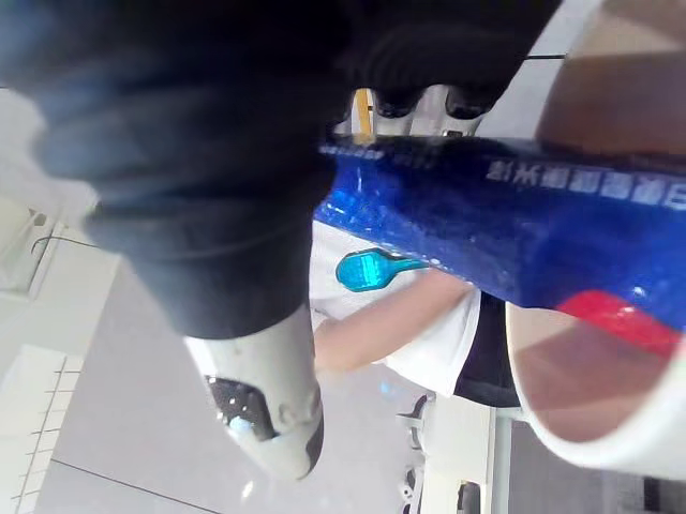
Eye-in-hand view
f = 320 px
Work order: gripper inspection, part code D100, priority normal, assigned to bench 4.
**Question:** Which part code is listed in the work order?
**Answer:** The part code listed in the work order is D100.

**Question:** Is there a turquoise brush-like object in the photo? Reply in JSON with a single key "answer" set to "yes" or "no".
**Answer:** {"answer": "yes"}

**Question:** I'm trying to figure out if the spot at (444,349) or the spot at (280,303) is closer to the camera. Which?
**Answer:** The spot at (280,303)

**Question:** The spot at (298,465) vs the spot at (394,35), which is nearer the lens?
**Answer:** The spot at (394,35)

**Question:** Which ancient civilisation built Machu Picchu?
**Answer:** The Inca

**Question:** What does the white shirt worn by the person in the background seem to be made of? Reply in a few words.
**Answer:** Some kind of fabric

**Question:** Give the 3D distance separating the tube at (513,209) and the spot at (651,278).
**Answer:** 0.028 meters

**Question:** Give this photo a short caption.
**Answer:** Robot hand close up in a bright room

**Question:** What's the distance from my viewpoint to the tube at (513,209)?
**Answer:** 0.075 meters

